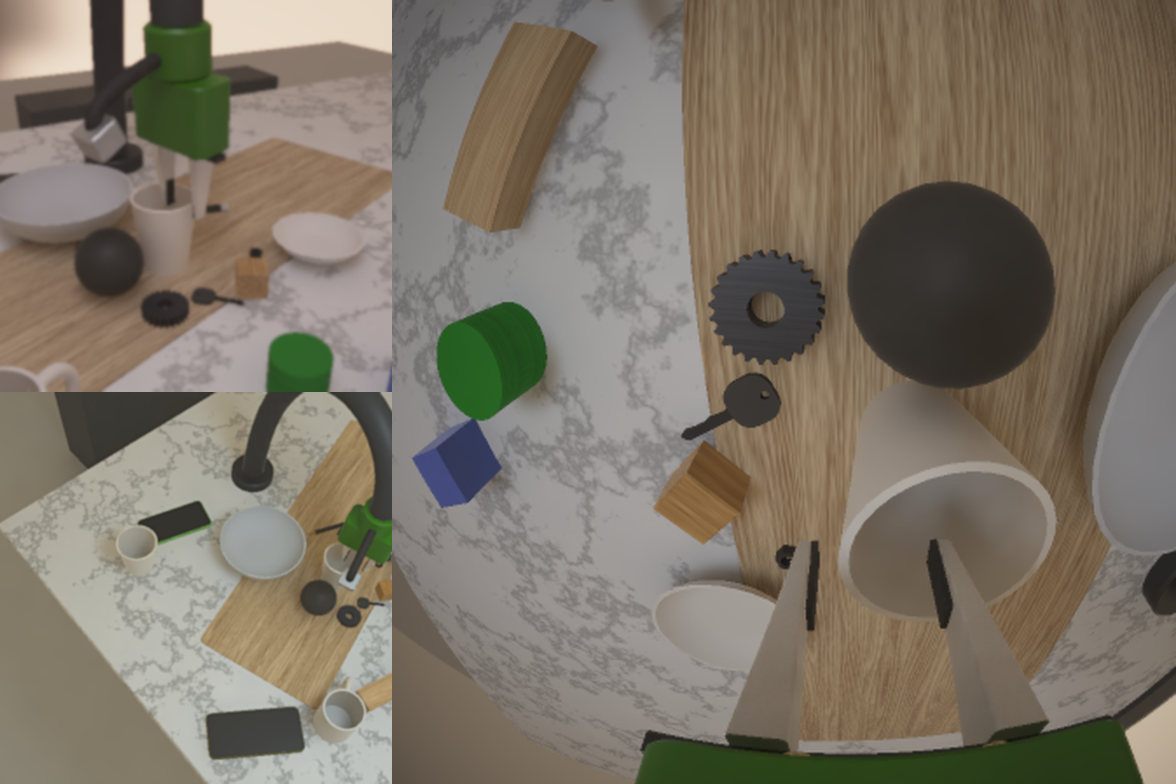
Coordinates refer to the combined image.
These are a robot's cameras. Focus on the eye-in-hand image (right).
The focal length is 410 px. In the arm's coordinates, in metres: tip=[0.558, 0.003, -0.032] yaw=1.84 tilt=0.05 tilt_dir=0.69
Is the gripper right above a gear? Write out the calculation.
Gear: at (743, 316)
Spot straight below the gripper: (865, 470)
Error right in the image ≈ -0.047 m
Error up in the image ≈ 0.061 m
Image right, in the arm's axes = (cos(yaw), sin(yaw)) = (cos(1.84), sin(1.84)) = (-0.266, 0.964)
Image up, in the arm's axes = (-sin(yaw), cos(yaw)) = (-0.964, -0.266)
Move = error right * image right + error up * image up = -0.047 * (-0.266, 0.964) + 0.061 * (-0.964, -0.266) = (-0.046, -0.062) m
Goal = tip + move = (0.558, 0.003) + (-0.046, -0.062) = (0.512, -0.059) m
Distance to move = sqrt((-0.046)^2 + (-0.062)^2) = 0.077 m
Lined up (within 0.02 m)? 0.077 >= 0.02, so no
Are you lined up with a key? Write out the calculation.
Key: at (742, 405)
Spot straight below the gripper: (865, 470)
Error right in the image ≈ -0.053 m
Error up in the image ≈ 0.020 m
Image right, in the arm's axes = (cos(yaw), sin(yaw)) = (cos(1.84), sin(1.84)) = (-0.266, 0.964)
Image up, in the arm's axes = (-sin(yaw), cos(yaw)) = (-0.964, -0.266)
Move = error right * image right + error up * image up = -0.053 * (-0.266, 0.964) + 0.020 * (-0.964, -0.266) = (-0.005, -0.056) m
Goal = tip + move = (0.558, 0.003) + (-0.005, -0.056) = (0.553, -0.053) m
Distance to move = sqrt((-0.005)^2 + (-0.056)^2) = 0.056 m
Lined up (within 0.02 m)? 0.056 >= 0.02, so no
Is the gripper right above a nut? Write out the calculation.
Nut: at (782, 556)
Spot straight below the gripper: (865, 470)
Error right in the image ≈ -0.040 m
Error up in the image ≈ -0.068 m
Image right, in the arm's axes = (cos(yaw), sin(yaw)) = (cos(1.84), sin(1.84)) = (-0.266, 0.964)
Image up, in the arm's axes = (-sin(yaw), cos(yaw)) = (-0.964, -0.266)
Move = error right * image right + error up * image up = -0.040 * (-0.266, 0.964) + (-0.068) * (-0.964, -0.266) = (0.076, -0.020) m
Goal = tip + move = (0.558, 0.003) + (0.076, -0.020) = (0.634, -0.017) m
Distance to move = sqrt(0.076^2 + (-0.020)^2) = 0.079 m
Lined up (within 0.02 m)? 0.079 >= 0.02, so no
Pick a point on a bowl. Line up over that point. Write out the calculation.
Bowl: at (713, 622)
Spot straight below the gripper: (865, 470)
Error right in the image ≈ -0.094 m
Error up in the image ≈ -0.141 m
Image right, in the arm's axes = (cos(yaw), sin(yaw)) = (cos(1.84), sin(1.84)) = (-0.266, 0.964)
Image up, in the arm's axes = (-sin(yaw), cos(yaw)) = (-0.964, -0.266)
Move = error right * image right + error up * image up = -0.094 * (-0.266, 0.964) + (-0.141) * (-0.964, -0.266) = (0.161, -0.053) m
Goal = tip + move = (0.558, 0.003) + (0.161, -0.053) = (0.719, -0.050) m
Distance to move = sqrt(0.161^2 + (-0.053)^2) = 0.169 m
Lined up to begin with (within 0.02 m)? 0.169 >= 0.02, so no
